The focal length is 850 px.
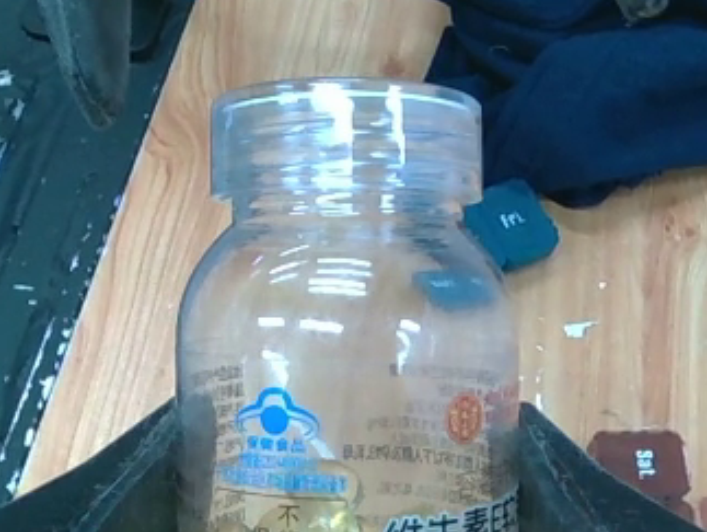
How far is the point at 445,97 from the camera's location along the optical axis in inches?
4.39

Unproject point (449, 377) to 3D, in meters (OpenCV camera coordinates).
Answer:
(0.012, 0.014, 0.105)

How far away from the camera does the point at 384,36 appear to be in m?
0.476

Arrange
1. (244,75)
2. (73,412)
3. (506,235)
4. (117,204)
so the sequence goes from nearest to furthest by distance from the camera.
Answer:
(73,412) < (506,235) < (117,204) < (244,75)

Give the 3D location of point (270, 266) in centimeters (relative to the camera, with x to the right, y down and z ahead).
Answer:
(-1.0, 0.0, 10.8)

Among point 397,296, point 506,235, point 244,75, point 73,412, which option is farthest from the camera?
point 244,75

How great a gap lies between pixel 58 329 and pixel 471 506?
0.316 m

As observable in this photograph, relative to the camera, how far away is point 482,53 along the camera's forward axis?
43.6 centimetres

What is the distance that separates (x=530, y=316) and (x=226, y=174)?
302 millimetres

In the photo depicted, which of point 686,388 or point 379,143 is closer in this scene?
point 379,143

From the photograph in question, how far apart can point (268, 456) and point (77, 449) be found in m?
0.283

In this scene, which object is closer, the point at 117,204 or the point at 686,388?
the point at 686,388

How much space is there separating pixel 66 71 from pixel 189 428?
0.056 m

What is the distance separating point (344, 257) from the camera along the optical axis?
106 mm

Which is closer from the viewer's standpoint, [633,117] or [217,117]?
[217,117]

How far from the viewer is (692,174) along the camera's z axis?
17.38 inches

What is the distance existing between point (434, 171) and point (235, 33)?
0.387 meters

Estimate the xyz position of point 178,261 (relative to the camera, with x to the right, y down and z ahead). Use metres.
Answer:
(-0.082, -0.002, 0.404)

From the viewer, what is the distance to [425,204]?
0.361 feet

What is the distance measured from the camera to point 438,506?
10.3 centimetres

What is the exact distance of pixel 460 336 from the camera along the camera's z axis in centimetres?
10.6

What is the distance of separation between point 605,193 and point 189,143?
0.691ft

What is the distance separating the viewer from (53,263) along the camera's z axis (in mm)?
400
